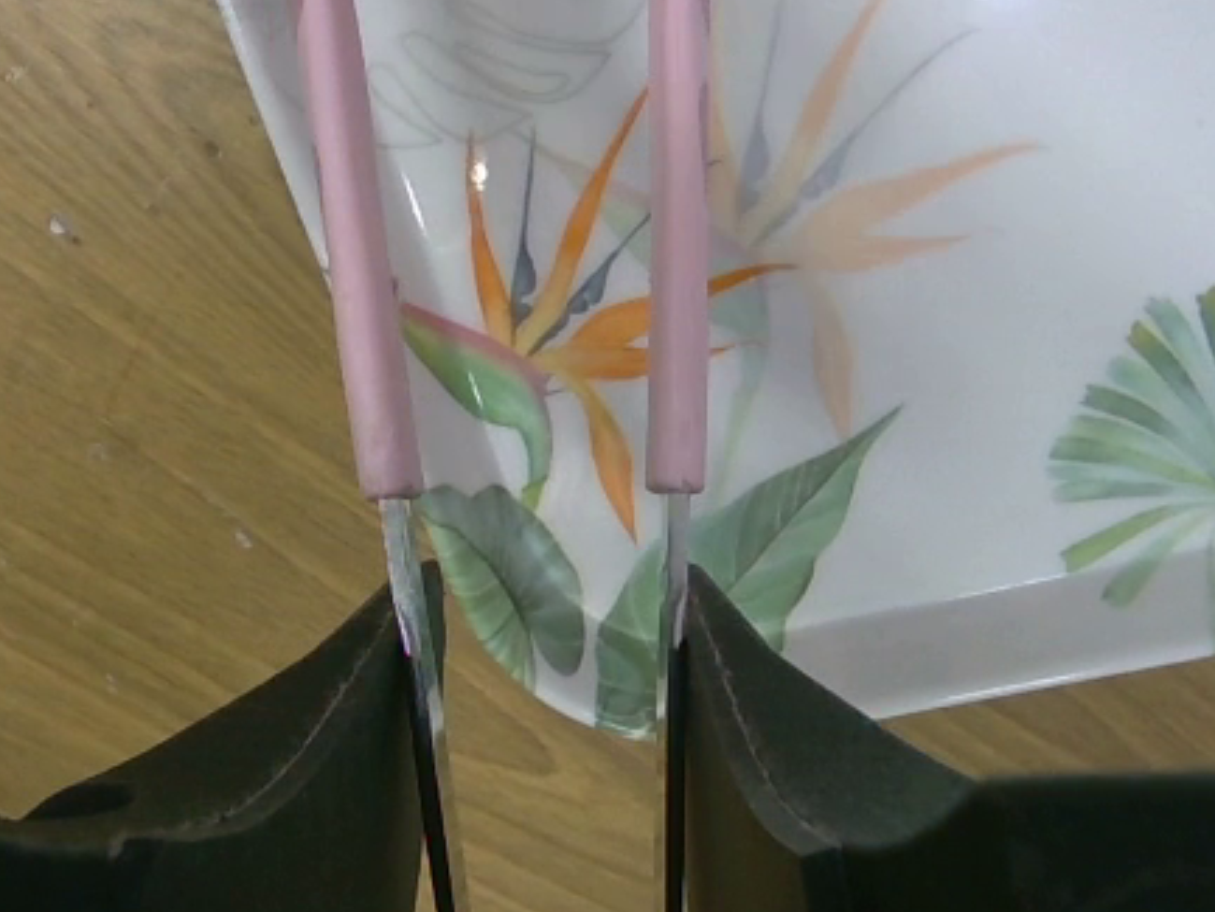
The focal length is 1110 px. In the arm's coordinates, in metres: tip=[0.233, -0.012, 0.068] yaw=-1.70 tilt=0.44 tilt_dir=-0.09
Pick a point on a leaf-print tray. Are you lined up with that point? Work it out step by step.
Leaf-print tray: at (1098, 172)
Spot straight below the gripper: (566, 436)
Offset right in the picture ≈ 0.084 m
Offset up in the picture ≈ 0.046 m
Picture right, in the arm's axes = (cos(yaw), sin(yaw)) = (cos(-1.70), sin(-1.70)) = (-0.129, -0.992)
Picture up, in the arm's axes = (-sin(yaw), cos(yaw)) = (0.992, -0.129)
Move = offset right × picture right + offset up × picture up = 0.084 × (-0.129, -0.992) + 0.046 × (0.992, -0.129) = (0.035, -0.089) m
Target = tip + move = (0.233, -0.012) + (0.035, -0.089) = (0.268, -0.101) m
Distance to move = √(0.035² + (-0.089)²) = 0.096 m
Lined up (within 0.02 m)? 0.096 ≥ 0.02, so no
